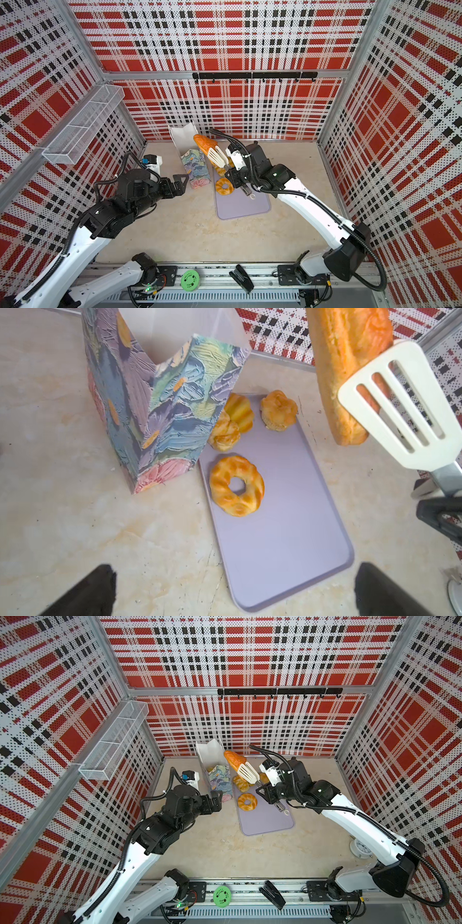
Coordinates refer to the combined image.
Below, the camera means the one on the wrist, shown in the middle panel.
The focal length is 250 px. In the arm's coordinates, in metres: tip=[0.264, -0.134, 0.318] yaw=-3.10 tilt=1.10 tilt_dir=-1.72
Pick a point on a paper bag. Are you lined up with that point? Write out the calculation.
Paper bag: pixel (152, 380)
Where the gripper would land if lowered straight down: (154, 609)
Error right in the image ≈ -0.049 m
Error up in the image ≈ 0.132 m
Image right, in the arm's axes = (cos(yaw), sin(yaw)) = (cos(-3.10), sin(-3.10)) = (-0.999, -0.042)
Image up, in the arm's axes = (-sin(yaw), cos(yaw)) = (0.042, -0.999)
Move = error right · image right + error up · image up = -0.049 · (-0.999, -0.042) + 0.132 · (0.042, -0.999) = (0.054, -0.130) m
Target = tip + move = (0.264, -0.134) + (0.054, -0.130) = (0.318, -0.264) m
Distance to move = √(0.054² + (-0.130)²) = 0.141 m
Lined up (within 0.02 m)? 0.141 ≥ 0.02, so no
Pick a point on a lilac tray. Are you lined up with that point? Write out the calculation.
Lilac tray: pixel (285, 544)
Where the gripper would land if lowered straight down: (154, 609)
Error right in the image ≈ 0.213 m
Error up in the image ≈ 0.091 m
Image right, in the arm's axes = (cos(yaw), sin(yaw)) = (cos(-3.10), sin(-3.10)) = (-0.999, -0.042)
Image up, in the arm's axes = (-sin(yaw), cos(yaw)) = (0.042, -0.999)
Move = error right · image right + error up · image up = 0.213 · (-0.999, -0.042) + 0.091 · (0.042, -0.999) = (-0.209, -0.100) m
Target = tip + move = (0.264, -0.134) + (-0.209, -0.100) = (0.055, -0.234) m
Distance to move = √((-0.209)² + (-0.100)²) = 0.232 m
Lined up (within 0.02 m)? 0.232 ≥ 0.02, so no
